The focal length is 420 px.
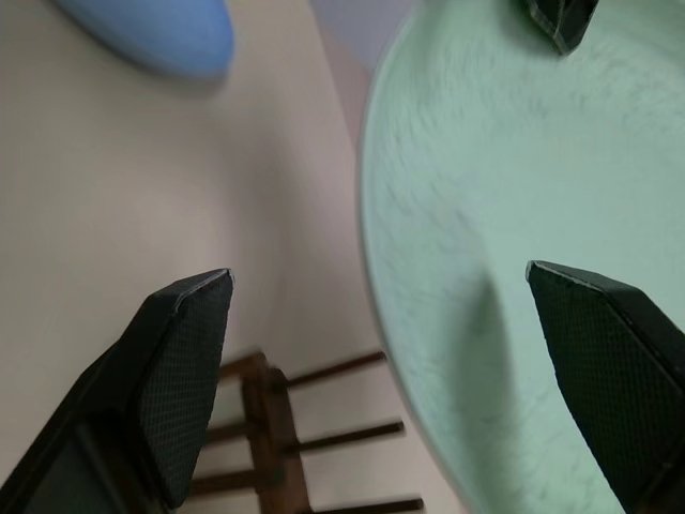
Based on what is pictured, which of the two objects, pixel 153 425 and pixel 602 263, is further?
pixel 602 263

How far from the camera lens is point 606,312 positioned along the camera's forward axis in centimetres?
7.3

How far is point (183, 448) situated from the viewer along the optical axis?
0.071 meters

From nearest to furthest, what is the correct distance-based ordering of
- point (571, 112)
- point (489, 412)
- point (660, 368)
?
point (660, 368) → point (489, 412) → point (571, 112)

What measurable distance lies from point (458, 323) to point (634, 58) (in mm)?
123

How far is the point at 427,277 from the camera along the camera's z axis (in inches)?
4.32

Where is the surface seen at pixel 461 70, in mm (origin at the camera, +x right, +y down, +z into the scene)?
(39, -58, 130)

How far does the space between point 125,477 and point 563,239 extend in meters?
0.131

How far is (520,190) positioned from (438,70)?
44 mm

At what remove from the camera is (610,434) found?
0.072 m

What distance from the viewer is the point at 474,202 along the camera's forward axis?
0.124 meters

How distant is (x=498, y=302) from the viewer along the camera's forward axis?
118 millimetres

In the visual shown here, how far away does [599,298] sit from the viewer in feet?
0.247

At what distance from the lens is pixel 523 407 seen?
109 millimetres

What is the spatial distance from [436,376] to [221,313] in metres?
0.052

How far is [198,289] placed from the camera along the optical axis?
8.0cm

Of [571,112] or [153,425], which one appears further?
[571,112]

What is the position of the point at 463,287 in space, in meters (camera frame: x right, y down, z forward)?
(0.035, 0.008, 0.115)

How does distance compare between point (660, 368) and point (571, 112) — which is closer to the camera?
point (660, 368)

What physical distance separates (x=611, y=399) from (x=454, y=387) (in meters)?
0.036

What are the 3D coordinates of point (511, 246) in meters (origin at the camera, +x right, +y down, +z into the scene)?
(0.052, -0.003, 0.126)

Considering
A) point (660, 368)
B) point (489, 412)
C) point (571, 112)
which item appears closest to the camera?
point (660, 368)
